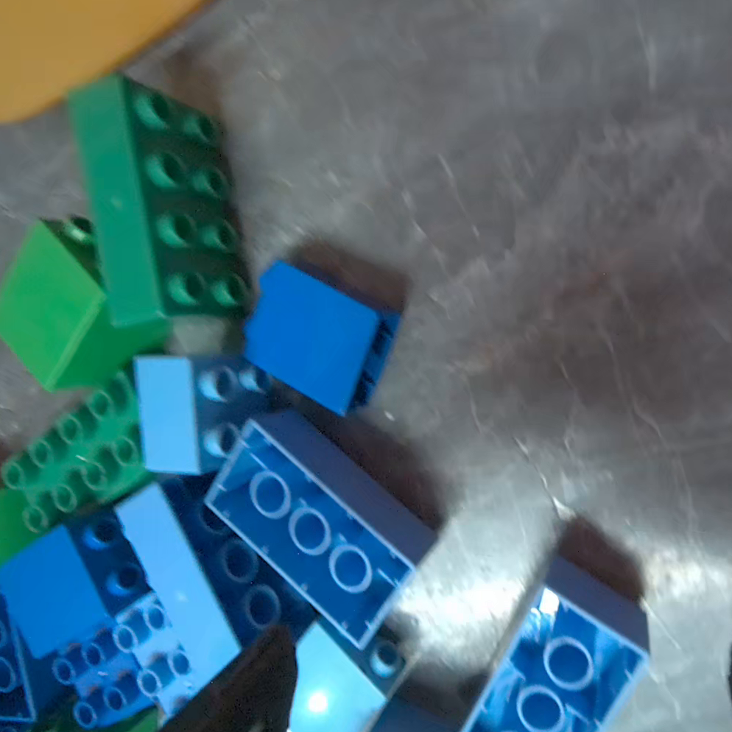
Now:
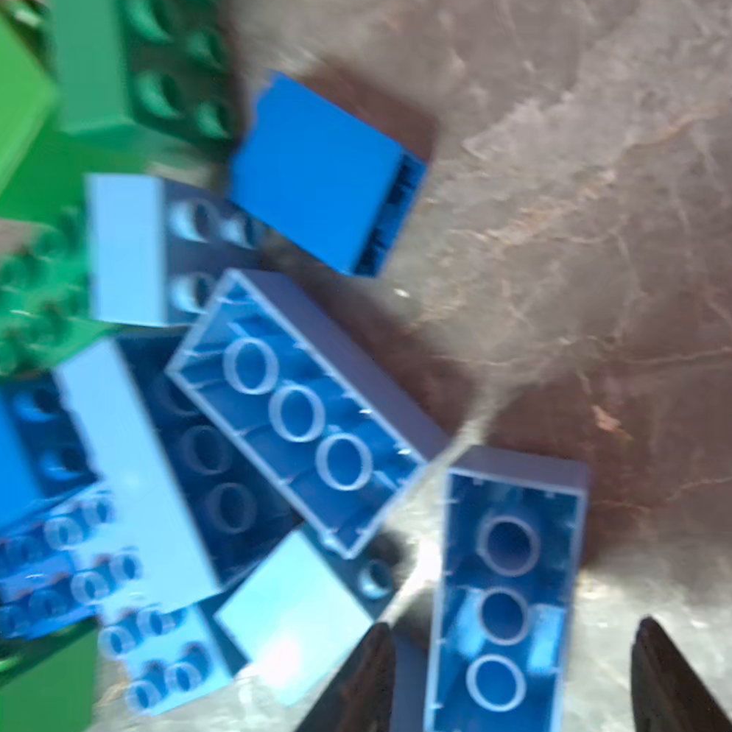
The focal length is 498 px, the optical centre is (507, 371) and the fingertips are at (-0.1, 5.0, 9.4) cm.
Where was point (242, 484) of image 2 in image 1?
[268, 586]
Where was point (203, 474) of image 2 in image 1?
[236, 582]
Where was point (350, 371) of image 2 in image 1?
[349, 496]
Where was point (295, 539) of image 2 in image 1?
[316, 630]
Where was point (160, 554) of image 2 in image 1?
[205, 652]
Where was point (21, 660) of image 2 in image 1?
out of view
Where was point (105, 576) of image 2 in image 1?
[159, 673]
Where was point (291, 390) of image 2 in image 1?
[304, 513]
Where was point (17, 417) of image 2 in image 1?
[84, 547]
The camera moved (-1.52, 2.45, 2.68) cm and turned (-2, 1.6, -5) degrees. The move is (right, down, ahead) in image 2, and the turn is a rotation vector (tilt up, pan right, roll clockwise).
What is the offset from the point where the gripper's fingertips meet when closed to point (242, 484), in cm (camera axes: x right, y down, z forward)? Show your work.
Same point in image 1: (268, 586)
Lens distortion: small, but non-square pixels can throw off triangulation
Estimated depth ≈ 14.2 cm
Right of the camera ≈ -7.6 cm
Down from the camera ≈ 3.0 cm
Offset = (right, down, depth) - fingertips = (-7.6, 3.0, 14.2) - (-0.1, 5.0, 9.4) = (-7.5, -2.0, 4.8) cm
Between the fingers? no
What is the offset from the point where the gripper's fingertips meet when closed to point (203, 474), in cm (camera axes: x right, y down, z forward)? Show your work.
Same point in image 1: (236, 582)
Lens distortion: small, but non-square pixels can throw off triangulation
Estimated depth ≈ 13.2 cm
Right of the camera = (x - centre x) × depth / focal length = (203 - 507) × 13.2 / 498 = -8.1 cm
Down from the camera = (y - centre y) × depth / focal length = (474 - 371) × 13.2 / 498 = 2.7 cm
Offset = (right, down, depth) - fingertips = (-8.1, 2.7, 13.2) - (-0.1, 5.0, 9.4) = (-8.0, -2.3, 3.8) cm
Between the fingers? no
